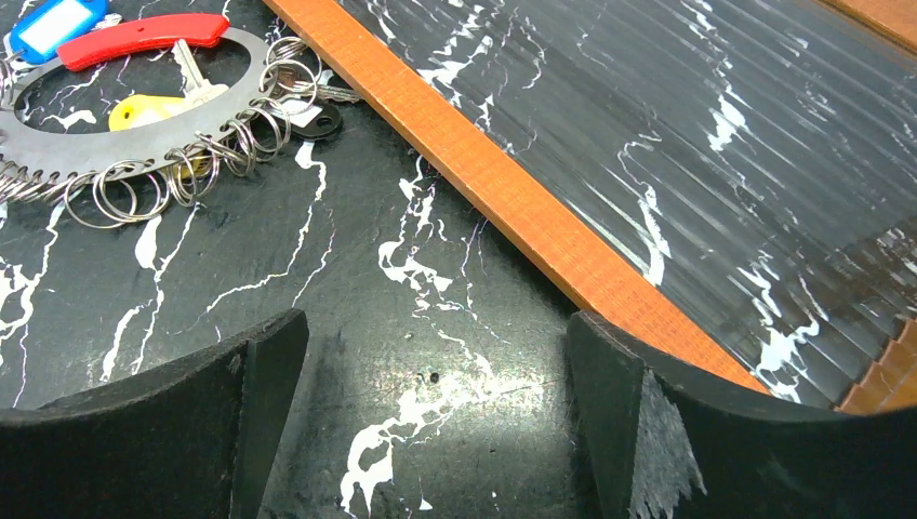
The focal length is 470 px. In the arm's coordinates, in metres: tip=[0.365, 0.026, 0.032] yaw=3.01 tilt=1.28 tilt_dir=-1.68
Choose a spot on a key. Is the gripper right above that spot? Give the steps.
Key: pixel (199, 91)
Going straight down, the gripper lands at: (440, 336)
Gap right in the image: about -0.106 m
Gap up in the image: about 0.108 m
Image right, in the arm's axes = (cos(yaw), sin(yaw)) = (cos(3.01), sin(3.01)) = (-0.991, 0.131)
Image up, in the arm's axes = (-sin(yaw), cos(yaw)) = (-0.131, -0.991)
Move = gap right * image right + gap up * image up = -0.106 * (-0.991, 0.131) + 0.108 * (-0.131, -0.991) = (0.091, -0.121) m
Target = tip + move = (0.365, 0.026) + (0.091, -0.121) = (0.456, -0.095) m
Length of the move = sqrt(0.091^2 + (-0.121)^2) = 0.151 m
Lined up (within 0.02 m)? 0.151 >= 0.02, so no
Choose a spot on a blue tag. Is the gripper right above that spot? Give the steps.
Blue tag: pixel (45, 27)
Going straight down, the gripper lands at: (440, 336)
Gap right in the image: about -0.190 m
Gap up in the image: about 0.151 m
Image right, in the arm's axes = (cos(yaw), sin(yaw)) = (cos(3.01), sin(3.01)) = (-0.991, 0.131)
Image up, in the arm's axes = (-sin(yaw), cos(yaw)) = (-0.131, -0.991)
Move = gap right * image right + gap up * image up = -0.190 * (-0.991, 0.131) + 0.151 * (-0.131, -0.991) = (0.169, -0.175) m
Target = tip + move = (0.365, 0.026) + (0.169, -0.175) = (0.534, -0.149) m
Length of the move = sqrt(0.169^2 + (-0.175)^2) = 0.243 m
Lined up (within 0.02 m)? 0.243 >= 0.02, so no
